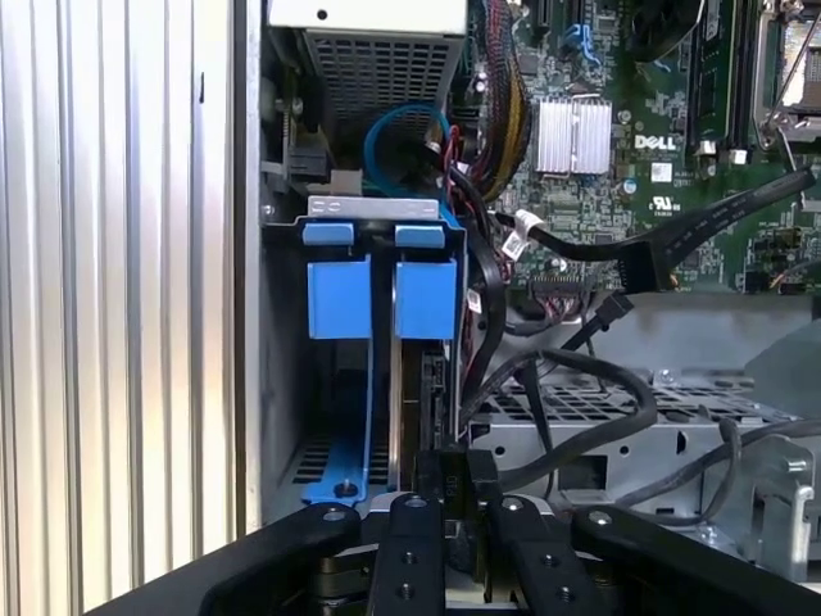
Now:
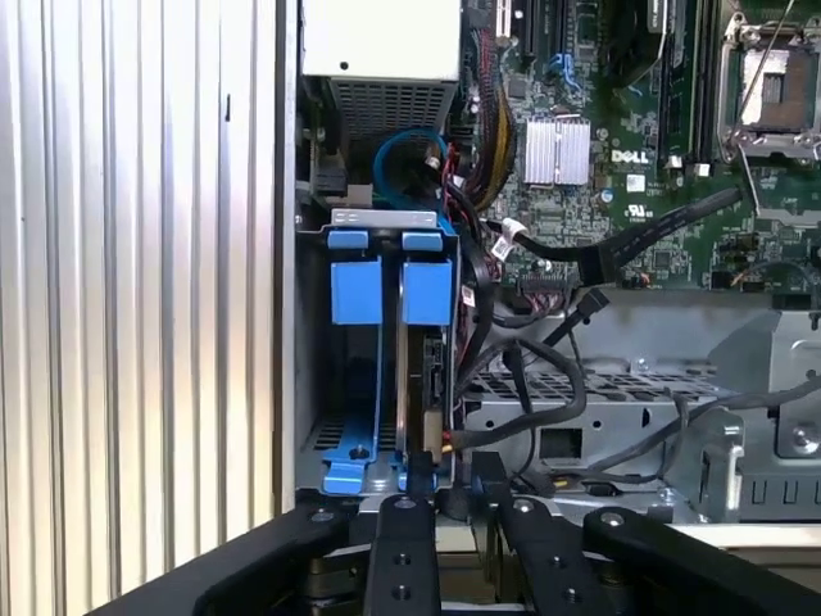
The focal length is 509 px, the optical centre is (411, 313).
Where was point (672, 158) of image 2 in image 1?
[705, 144]
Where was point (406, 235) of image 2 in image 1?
[400, 228]
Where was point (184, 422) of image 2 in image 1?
[153, 442]
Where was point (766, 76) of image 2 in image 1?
[810, 51]
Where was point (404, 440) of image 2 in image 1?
[398, 476]
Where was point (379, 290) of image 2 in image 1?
[367, 296]
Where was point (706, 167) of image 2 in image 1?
[742, 154]
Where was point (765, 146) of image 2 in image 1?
[808, 131]
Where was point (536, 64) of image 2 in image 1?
[550, 37]
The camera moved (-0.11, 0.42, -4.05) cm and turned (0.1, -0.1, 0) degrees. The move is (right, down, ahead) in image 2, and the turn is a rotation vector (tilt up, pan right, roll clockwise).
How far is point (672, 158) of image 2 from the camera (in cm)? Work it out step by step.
In image 1: (705, 144)
Lens distortion: small
Corrected for the turn = (705, 144) rotated by (-0.1, 0.1, 0) degrees = (706, 145)
Disparity in x = 706 − 672 = 34 px
Pixels from centre = 706 − 411 = 295 px
Depth = (focal length × move right − pixels from centre × move ahead) / disparity = (509 × (-0.11) − 295 × (-4.05)) / 34 = (-55.99 − (-1194.75)) / 34 = 1138.76 / 34 = 33.5 cm
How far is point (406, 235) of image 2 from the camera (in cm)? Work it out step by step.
In image 1: (400, 228)
Lens distortion: small
Corrected for the turn = (400, 228) rotated by (-0.1, 0.1, 0) degrees = (401, 229)
Disparity in y = 229 − 235 = -6 px, too small to triangulate
Estimated depth ≈ 21.0 cm
